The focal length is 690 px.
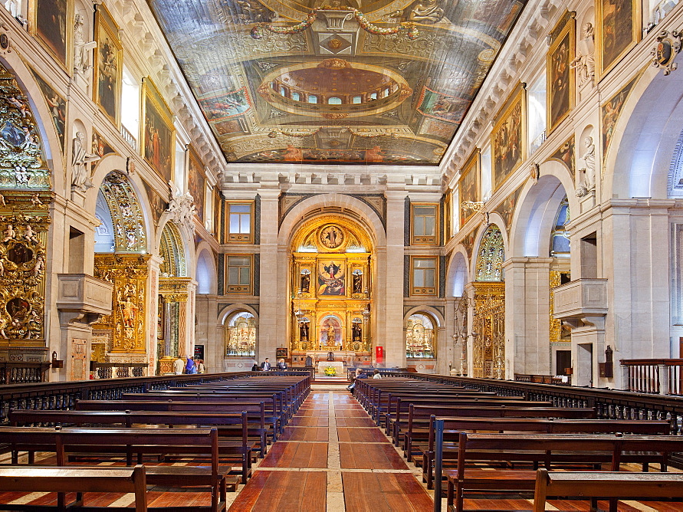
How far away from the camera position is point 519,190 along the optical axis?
20.7 m

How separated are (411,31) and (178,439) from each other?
19.0m

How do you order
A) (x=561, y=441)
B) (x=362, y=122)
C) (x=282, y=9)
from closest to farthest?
1. (x=561, y=441)
2. (x=282, y=9)
3. (x=362, y=122)

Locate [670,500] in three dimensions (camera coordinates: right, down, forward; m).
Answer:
(2.53, 1.88, 5.32)

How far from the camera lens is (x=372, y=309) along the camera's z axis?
3758 cm

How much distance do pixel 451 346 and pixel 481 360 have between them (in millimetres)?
7499

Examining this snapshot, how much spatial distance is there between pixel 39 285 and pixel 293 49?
1242 centimetres

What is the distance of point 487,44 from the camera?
69.8 ft

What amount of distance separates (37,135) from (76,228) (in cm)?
227

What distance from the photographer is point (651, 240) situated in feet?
45.5

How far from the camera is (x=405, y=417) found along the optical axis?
32.4 ft

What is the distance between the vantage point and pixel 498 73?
2203cm

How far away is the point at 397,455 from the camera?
786cm

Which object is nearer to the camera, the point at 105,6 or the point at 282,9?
the point at 105,6

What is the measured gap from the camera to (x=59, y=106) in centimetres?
1383

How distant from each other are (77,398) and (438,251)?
87.7 feet

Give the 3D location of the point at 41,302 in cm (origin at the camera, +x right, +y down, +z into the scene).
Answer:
(-591, 91, 1351)

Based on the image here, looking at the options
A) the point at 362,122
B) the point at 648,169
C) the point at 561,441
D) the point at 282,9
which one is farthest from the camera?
the point at 362,122

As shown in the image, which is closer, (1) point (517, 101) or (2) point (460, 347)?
(1) point (517, 101)

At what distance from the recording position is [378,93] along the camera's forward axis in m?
26.5

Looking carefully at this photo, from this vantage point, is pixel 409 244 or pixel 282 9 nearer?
pixel 282 9

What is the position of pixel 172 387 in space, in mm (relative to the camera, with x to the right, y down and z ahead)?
(-3190, 2487, 13009)

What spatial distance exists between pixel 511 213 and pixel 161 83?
467 inches
